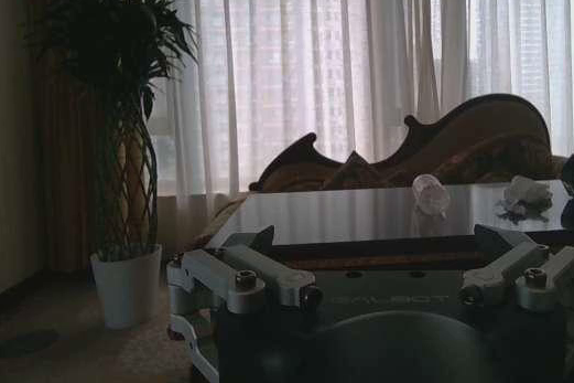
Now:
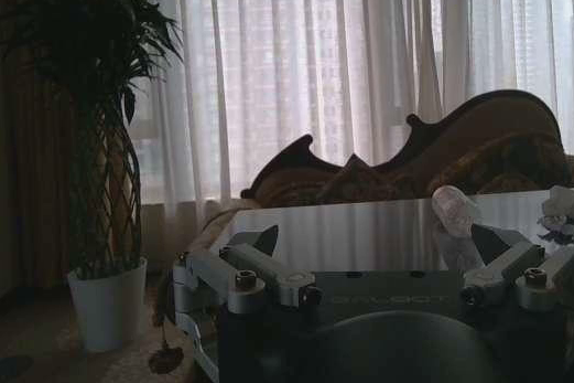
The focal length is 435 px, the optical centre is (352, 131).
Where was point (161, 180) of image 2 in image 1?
[174, 174]
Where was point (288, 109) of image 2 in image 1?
[294, 109]
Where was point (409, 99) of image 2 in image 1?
[408, 101]
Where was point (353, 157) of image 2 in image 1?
[353, 154]
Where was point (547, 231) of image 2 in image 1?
[504, 211]
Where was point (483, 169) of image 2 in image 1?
[473, 167]
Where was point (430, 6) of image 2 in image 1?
[430, 13]
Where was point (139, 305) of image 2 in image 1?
[154, 287]
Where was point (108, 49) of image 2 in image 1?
[130, 51]
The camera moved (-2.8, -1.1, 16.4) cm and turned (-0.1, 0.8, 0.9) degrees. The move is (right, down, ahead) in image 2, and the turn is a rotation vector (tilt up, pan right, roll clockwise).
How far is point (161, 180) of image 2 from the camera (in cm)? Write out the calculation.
Same point in image 1: (174, 174)
Lens distortion: small
Without the rotation = (174, 174) rotated by (0.1, -0.8, -0.9) degrees = (168, 176)
Disparity in x = 168 - 161 = 7 px, too small to triangulate
Depth by eye ≈ 276.8 cm
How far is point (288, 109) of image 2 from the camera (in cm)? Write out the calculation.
Same point in image 1: (294, 109)
Lens distortion: small
Without the rotation = (294, 109) rotated by (0.1, -0.8, -0.9) degrees = (287, 109)
Disparity in x = 287 - 288 = -1 px, too small to triangulate
Depth by eye ≈ 277.8 cm
